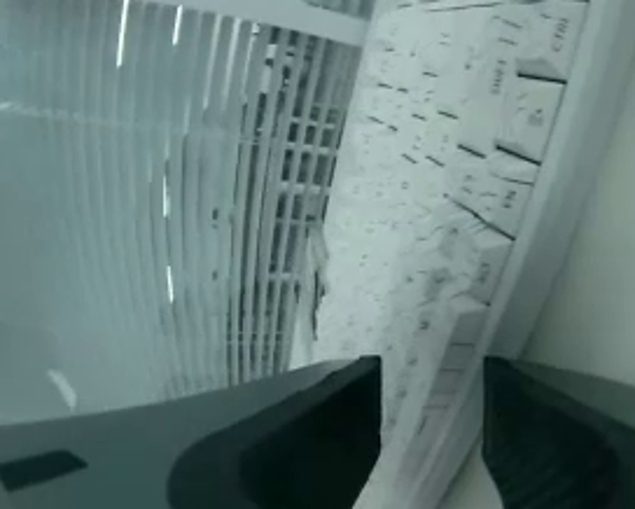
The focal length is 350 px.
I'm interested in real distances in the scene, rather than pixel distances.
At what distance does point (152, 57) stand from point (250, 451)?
405mm

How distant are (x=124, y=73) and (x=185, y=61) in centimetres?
7.1

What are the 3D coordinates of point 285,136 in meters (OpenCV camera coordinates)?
(-0.040, -0.133, 0.403)

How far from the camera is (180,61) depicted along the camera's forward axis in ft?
1.155

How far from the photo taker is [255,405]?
0.243 feet

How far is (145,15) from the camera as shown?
0.320 m

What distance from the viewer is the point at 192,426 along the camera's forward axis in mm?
65

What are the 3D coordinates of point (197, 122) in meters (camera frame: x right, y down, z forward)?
(-0.141, -0.141, 0.393)

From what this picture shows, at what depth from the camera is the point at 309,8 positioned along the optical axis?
0.306m

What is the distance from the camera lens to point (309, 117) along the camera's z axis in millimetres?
389

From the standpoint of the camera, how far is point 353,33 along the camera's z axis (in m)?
0.320

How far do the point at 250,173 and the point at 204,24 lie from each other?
17.4 cm

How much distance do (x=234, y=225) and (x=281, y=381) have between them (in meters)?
0.405

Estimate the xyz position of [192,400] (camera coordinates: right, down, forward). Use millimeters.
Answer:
(-26, 29, 74)

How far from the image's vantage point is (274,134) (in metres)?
0.401

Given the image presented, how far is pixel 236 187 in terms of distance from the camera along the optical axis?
0.442 metres

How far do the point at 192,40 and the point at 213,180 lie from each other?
0.161 m

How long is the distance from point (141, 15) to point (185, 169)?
0.175 meters
